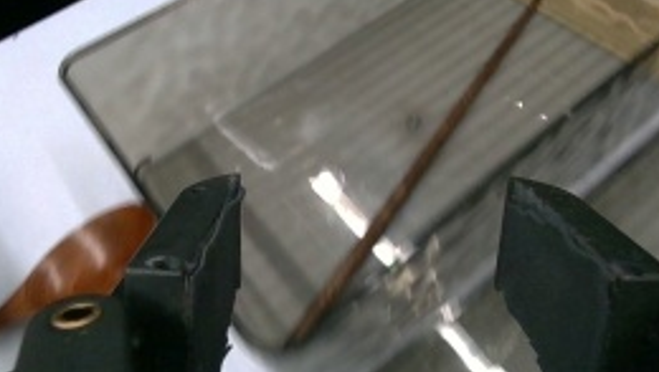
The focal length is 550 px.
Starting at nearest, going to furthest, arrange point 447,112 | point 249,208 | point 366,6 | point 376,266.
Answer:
1. point 376,266
2. point 249,208
3. point 447,112
4. point 366,6

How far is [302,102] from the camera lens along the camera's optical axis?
29.8 cm

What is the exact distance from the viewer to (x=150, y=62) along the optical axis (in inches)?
9.76

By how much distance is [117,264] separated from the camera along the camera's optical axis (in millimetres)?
239

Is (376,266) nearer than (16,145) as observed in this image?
Yes

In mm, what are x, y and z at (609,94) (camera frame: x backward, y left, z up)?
(-195, -99, 32)

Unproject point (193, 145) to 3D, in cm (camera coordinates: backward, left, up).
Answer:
(-29.0, 7.2, 2.2)

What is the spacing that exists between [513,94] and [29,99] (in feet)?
0.912

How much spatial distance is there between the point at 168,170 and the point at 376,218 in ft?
0.362

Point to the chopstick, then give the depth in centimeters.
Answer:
(414,168), 26.9 centimeters

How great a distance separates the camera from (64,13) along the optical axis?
36.6 centimetres

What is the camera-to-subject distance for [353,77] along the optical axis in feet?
1.000

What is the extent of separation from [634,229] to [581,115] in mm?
80

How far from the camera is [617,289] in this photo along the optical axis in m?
0.068

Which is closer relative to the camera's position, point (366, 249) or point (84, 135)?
point (366, 249)

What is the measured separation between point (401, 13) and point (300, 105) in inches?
3.54

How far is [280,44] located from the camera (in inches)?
11.56

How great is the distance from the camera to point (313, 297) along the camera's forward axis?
0.785ft
